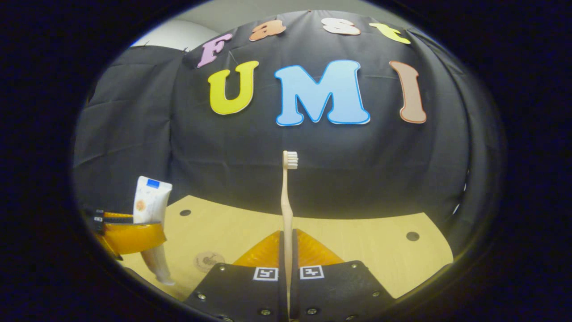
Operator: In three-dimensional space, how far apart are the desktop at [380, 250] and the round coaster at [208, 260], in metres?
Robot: Just about 0.461 metres.
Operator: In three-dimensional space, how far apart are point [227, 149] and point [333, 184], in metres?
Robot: Just about 0.512 metres.
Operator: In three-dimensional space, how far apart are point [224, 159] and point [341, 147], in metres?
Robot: Just about 0.541 metres.
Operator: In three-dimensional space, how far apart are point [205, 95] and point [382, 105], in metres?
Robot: Just about 0.847 metres.
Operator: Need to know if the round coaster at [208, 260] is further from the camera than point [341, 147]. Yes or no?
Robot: No
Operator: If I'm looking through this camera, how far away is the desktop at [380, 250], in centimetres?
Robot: 26.1 centimetres, roughly.
